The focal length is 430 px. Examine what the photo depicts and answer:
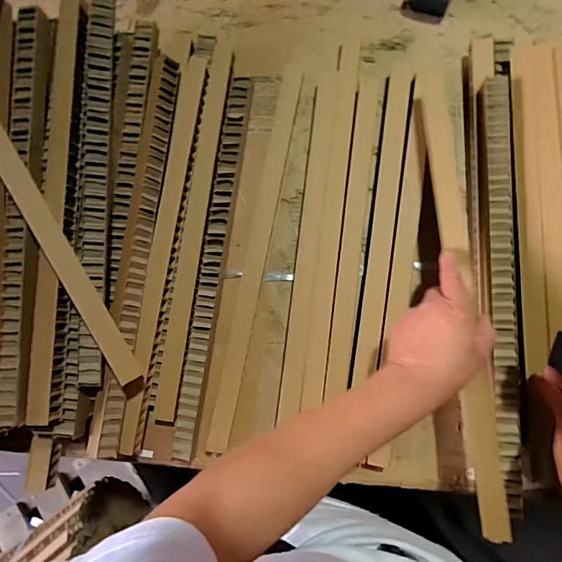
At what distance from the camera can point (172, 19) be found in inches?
24.69

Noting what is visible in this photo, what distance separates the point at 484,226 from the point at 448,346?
18.9 centimetres

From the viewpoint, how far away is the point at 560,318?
446mm

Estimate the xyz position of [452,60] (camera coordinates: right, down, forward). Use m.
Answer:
(0.227, -0.292, 0.564)

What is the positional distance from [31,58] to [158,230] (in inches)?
10.84

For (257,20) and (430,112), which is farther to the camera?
(257,20)

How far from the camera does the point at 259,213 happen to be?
54.6 centimetres

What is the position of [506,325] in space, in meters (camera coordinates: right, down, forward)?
(0.245, 0.048, 0.463)

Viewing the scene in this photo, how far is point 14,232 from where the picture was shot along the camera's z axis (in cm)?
50.4

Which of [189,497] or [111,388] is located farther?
[111,388]

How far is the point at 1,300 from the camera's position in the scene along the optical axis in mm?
475

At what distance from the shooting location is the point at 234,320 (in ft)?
1.707

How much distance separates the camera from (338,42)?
1.923ft

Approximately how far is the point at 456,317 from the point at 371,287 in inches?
5.51

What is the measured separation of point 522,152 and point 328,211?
9.16 inches

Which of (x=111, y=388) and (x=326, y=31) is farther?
(x=326, y=31)

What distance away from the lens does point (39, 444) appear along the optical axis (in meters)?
0.490

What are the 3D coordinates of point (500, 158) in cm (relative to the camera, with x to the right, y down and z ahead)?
(25.0, -14.0, 48.6)

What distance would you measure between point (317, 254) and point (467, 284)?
0.176 meters

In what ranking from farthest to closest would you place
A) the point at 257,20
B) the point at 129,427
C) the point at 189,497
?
the point at 257,20
the point at 129,427
the point at 189,497

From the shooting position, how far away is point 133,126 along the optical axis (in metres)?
0.562

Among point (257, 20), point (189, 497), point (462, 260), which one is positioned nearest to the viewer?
point (189, 497)

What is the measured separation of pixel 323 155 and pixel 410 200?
122 mm
